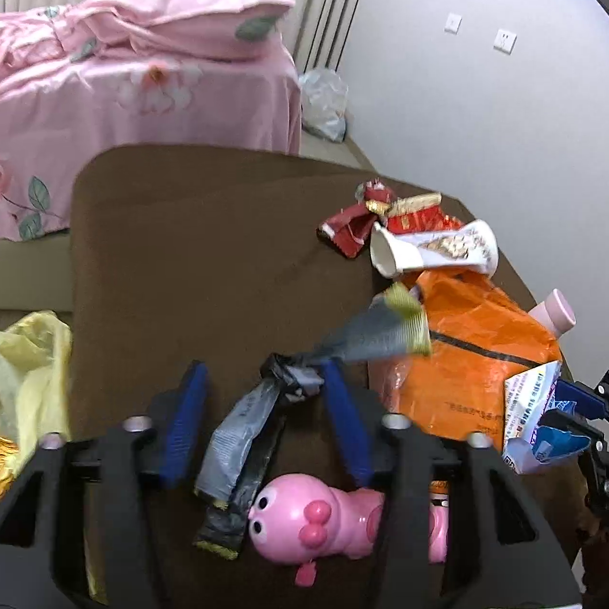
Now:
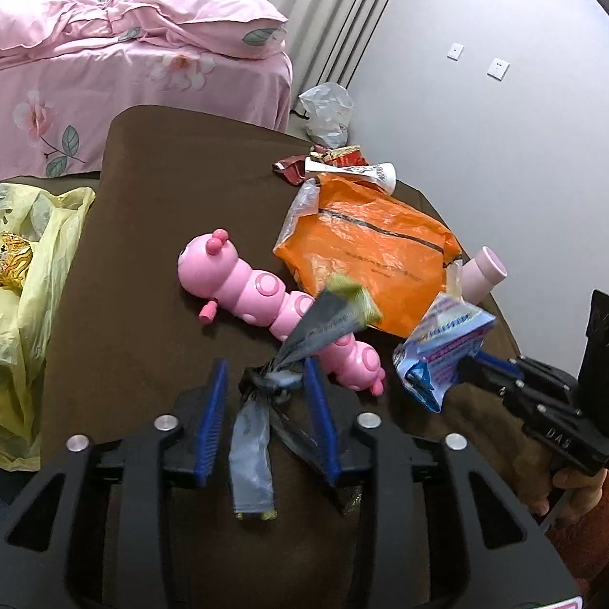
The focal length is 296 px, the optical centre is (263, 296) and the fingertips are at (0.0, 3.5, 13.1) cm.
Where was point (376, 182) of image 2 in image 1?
[483, 270]
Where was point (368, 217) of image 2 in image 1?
[473, 334]
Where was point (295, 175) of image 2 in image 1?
[350, 241]
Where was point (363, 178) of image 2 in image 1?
[469, 268]
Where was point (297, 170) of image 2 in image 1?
[352, 233]
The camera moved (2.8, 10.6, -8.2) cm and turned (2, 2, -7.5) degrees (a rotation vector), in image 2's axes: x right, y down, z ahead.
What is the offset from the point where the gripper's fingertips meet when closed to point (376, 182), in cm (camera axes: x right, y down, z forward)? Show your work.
Same point in image 1: (483, 270)
Lens distortion: too large to triangulate
Depth by eye ≈ 22.8 cm
Right of the camera ≈ 9.7 cm
Down from the camera ≈ -9.8 cm
Offset = (right, down, depth) − fingertips = (9.7, -9.8, 22.8) − (0.0, 3.5, 13.1) = (9.7, -13.3, 9.7) cm
If I closed now, would that point be between the fingertips? no
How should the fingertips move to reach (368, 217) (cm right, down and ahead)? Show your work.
Same point in image 1: (473, 334)
Lens distortion: too large to triangulate
Depth by eye ≈ 21.6 cm
Right of the camera ≈ 8.2 cm
Down from the camera ≈ -6.2 cm
Offset = (right, down, depth) − fingertips = (8.2, -6.2, 21.6) − (0.0, 3.5, 13.1) = (8.2, -9.7, 8.5) cm
If I closed now, would that point be between the fingertips? no
